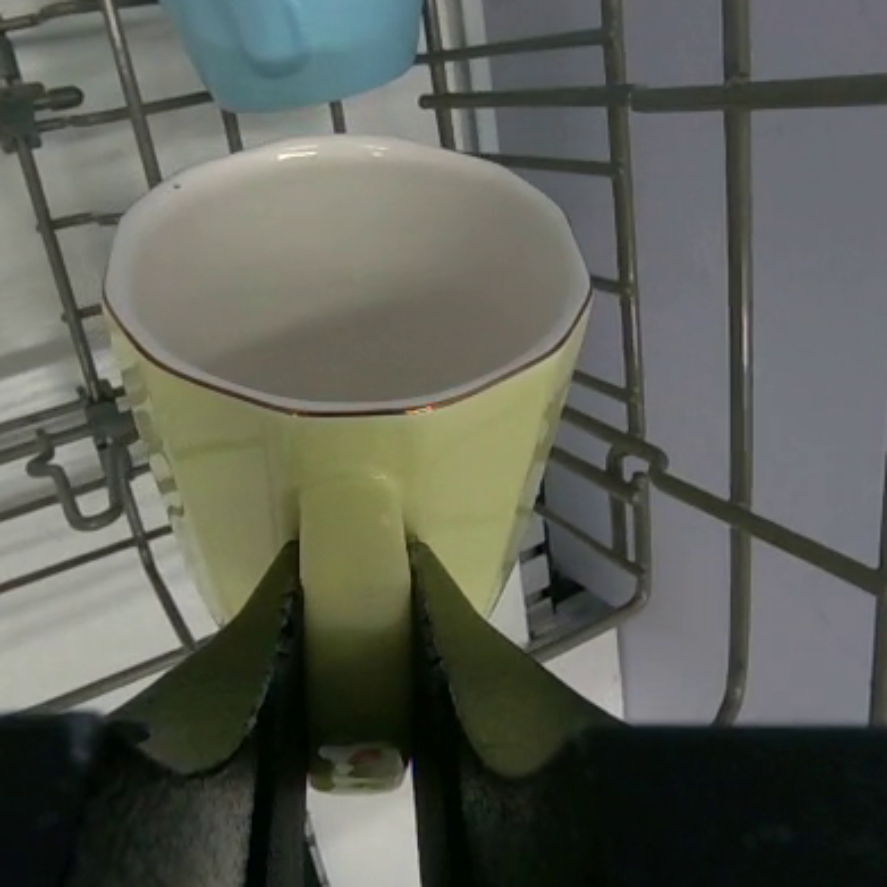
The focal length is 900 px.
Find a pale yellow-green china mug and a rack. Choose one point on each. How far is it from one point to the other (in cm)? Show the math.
Pale yellow-green china mug: pixel (345, 314), depth ≈ 19.0 cm
Rack: pixel (14, 110), depth ≈ 25.1 cm
Offset across the image ≈ 11.6 cm
Depth offset = 25.1 − 19.0 = 6.1 cm
Total distance = √(offset across the image² + depth offset²) = √(11.6² + 6.1²) = 13.1 cm
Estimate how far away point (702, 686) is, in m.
0.45
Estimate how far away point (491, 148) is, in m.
0.37
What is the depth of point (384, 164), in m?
0.18
